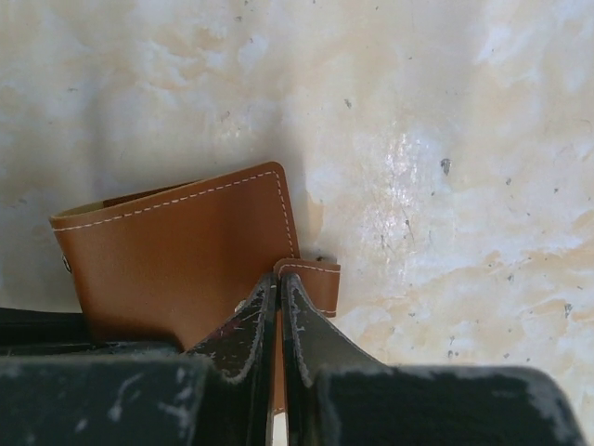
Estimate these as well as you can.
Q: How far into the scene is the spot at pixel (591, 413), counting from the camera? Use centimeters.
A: 18.5 centimetres
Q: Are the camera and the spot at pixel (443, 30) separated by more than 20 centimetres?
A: No
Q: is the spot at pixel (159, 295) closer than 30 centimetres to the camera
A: Yes
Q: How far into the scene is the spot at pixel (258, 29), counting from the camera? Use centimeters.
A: 14.0 centimetres
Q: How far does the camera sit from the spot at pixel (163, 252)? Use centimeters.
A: 13.9 centimetres
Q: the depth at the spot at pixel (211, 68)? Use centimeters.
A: 14.4 centimetres
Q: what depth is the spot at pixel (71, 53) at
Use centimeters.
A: 14.2 centimetres
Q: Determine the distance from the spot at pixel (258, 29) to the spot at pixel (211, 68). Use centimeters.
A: 2.2 centimetres
